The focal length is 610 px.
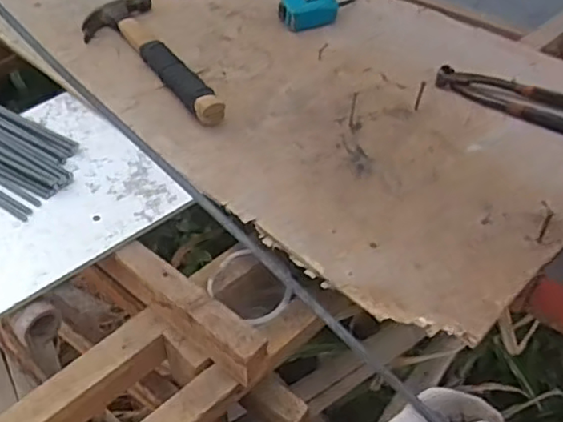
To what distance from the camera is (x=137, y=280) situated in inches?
25.38

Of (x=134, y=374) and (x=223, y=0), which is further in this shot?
(x=223, y=0)

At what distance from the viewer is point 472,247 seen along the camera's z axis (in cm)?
66.6

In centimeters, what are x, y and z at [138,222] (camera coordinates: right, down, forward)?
(-16.3, 1.3, 66.9)

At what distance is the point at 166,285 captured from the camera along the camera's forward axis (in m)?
0.618

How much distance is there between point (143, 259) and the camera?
2.095 ft

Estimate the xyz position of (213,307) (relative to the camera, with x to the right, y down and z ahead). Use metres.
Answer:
(-0.070, 0.096, 0.605)

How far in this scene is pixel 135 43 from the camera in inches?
34.04

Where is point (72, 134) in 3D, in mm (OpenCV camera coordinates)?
(-277, -102, 772)

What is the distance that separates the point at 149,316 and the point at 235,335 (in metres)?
0.120

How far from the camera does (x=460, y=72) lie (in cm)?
84.0

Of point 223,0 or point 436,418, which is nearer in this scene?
point 436,418

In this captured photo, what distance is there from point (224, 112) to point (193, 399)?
355 millimetres

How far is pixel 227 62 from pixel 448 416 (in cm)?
58.0

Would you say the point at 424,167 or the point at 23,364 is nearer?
the point at 424,167

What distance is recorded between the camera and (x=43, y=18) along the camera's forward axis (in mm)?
959

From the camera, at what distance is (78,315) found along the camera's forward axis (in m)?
0.863

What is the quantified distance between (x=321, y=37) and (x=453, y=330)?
504 millimetres

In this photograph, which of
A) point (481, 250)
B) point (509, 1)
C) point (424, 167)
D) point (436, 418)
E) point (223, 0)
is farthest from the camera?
point (509, 1)

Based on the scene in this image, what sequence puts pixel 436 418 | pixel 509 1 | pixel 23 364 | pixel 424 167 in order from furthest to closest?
pixel 509 1, pixel 23 364, pixel 424 167, pixel 436 418

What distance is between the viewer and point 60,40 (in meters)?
0.915

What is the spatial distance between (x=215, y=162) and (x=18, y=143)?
26.0cm

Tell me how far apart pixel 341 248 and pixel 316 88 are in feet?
0.895
